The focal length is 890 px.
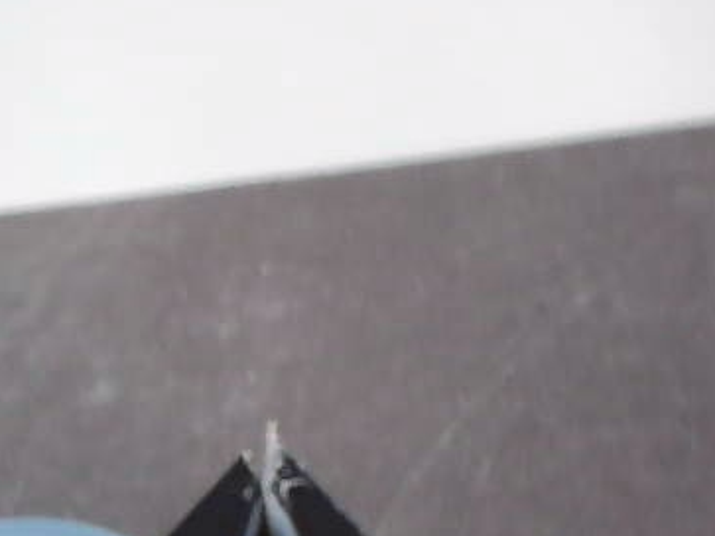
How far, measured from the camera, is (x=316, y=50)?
751 mm

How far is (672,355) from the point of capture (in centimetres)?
45.6

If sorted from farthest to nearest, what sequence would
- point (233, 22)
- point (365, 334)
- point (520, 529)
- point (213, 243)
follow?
point (233, 22) > point (213, 243) > point (365, 334) > point (520, 529)

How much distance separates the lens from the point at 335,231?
659 millimetres

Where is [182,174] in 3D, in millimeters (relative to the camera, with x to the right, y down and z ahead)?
(-159, -85, 797)

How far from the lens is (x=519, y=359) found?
0.471 metres

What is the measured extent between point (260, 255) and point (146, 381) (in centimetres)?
17.0

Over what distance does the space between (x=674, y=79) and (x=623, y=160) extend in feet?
0.313

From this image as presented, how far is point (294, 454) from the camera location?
416 millimetres

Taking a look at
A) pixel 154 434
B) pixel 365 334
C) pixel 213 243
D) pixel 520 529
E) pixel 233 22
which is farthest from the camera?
pixel 233 22

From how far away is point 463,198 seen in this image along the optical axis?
0.688 meters

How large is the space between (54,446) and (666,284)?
1.147ft

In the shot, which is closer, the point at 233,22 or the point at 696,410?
the point at 696,410

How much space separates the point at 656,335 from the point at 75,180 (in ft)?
1.761

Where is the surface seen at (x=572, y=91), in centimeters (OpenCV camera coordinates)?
(17.5, -14.5, 76.3)

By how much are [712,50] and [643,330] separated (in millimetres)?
360

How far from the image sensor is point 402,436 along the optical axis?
0.420 meters

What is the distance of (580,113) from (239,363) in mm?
411

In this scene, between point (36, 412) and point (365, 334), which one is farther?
point (365, 334)

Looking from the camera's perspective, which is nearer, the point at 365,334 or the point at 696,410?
the point at 696,410

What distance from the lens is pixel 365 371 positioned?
1.562 ft

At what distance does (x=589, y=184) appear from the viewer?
0.681 metres

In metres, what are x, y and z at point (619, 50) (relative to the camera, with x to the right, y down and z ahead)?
(0.208, -0.174, 0.748)
